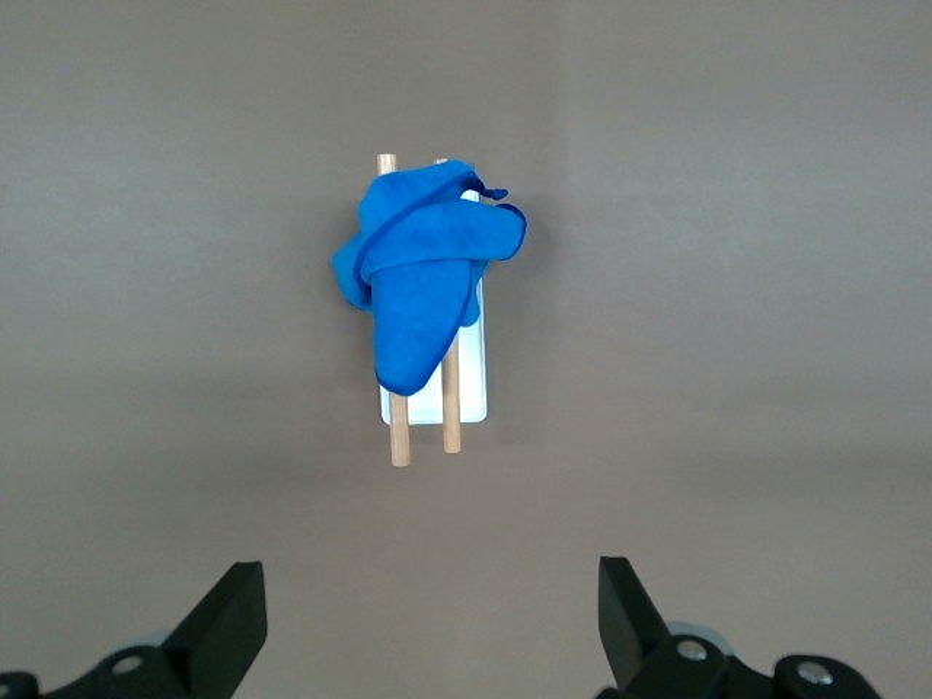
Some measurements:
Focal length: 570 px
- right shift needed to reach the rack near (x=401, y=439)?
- no
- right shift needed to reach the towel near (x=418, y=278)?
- no
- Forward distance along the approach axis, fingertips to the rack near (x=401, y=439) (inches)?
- Roughly 11.1 inches.
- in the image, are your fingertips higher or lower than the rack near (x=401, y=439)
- In the image, the fingertips appear lower than the rack near (x=401, y=439).
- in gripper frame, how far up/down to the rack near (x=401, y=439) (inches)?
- Move the gripper 1.1 inches down.
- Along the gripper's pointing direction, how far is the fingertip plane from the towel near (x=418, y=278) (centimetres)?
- 26.9 centimetres ahead.
